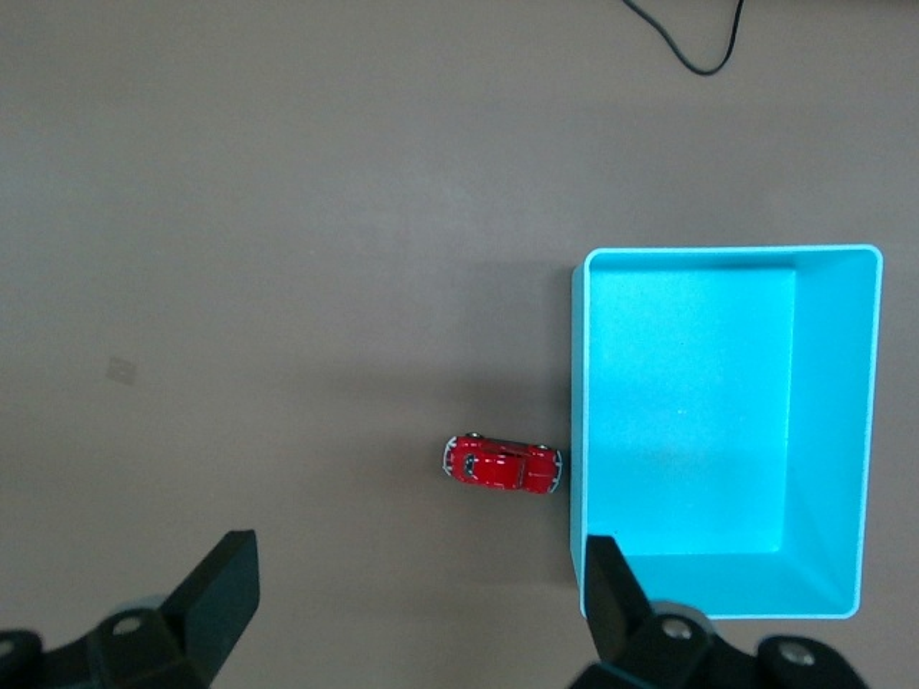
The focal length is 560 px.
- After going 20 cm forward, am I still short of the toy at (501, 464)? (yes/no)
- Yes
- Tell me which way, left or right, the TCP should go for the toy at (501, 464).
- For the toy at (501, 464), it's right.
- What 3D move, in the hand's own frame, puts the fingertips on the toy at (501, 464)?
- The gripper should go 5.1 cm to the right, 9.3 cm down and 35.4 cm forward.
